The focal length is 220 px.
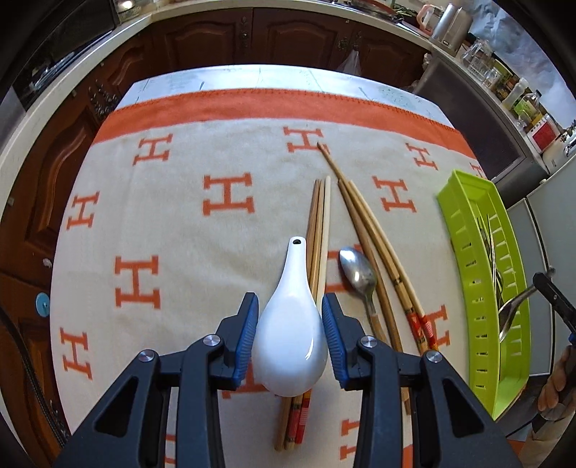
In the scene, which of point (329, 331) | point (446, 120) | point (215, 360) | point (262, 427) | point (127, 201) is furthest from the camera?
point (446, 120)

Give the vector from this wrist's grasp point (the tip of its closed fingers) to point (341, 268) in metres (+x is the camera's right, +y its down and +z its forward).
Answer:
(0.046, -0.014, 0.050)

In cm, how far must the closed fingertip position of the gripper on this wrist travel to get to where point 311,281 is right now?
4.4

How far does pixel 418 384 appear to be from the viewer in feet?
0.200

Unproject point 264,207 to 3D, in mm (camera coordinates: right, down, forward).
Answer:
(-19, -32, 191)

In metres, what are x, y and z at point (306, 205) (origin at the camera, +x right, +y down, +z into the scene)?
(0.018, -0.034, 0.197)

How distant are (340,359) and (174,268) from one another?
0.468ft

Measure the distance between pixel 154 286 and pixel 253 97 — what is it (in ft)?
0.855

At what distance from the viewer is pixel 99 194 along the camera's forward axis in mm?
173

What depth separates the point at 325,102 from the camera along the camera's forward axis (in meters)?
0.266

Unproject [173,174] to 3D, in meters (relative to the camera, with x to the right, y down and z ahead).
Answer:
(-0.112, -0.069, 0.192)

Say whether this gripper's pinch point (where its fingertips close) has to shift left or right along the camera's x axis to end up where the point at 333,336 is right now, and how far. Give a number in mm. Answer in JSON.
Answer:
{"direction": "right", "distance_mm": 21}

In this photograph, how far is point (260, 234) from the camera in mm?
182

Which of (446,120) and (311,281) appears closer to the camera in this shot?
(311,281)

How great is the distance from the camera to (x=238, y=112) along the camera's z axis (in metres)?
0.235

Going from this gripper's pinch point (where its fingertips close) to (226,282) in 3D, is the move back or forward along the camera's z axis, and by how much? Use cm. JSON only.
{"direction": "forward", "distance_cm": 3.4}

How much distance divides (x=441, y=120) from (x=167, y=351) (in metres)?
0.585

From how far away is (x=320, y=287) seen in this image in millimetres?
169

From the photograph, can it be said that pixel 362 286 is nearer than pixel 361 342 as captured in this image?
No

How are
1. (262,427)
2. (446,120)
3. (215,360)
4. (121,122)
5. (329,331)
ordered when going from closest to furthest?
(215,360) → (329,331) → (262,427) → (121,122) → (446,120)

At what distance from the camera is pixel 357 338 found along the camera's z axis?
83 millimetres

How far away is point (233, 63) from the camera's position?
0.605 meters

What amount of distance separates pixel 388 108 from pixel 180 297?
390mm

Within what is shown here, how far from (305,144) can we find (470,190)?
0.784ft

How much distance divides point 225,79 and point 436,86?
869 mm

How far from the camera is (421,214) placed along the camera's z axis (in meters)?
0.217

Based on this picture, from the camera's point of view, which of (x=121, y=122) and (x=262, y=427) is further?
(x=121, y=122)
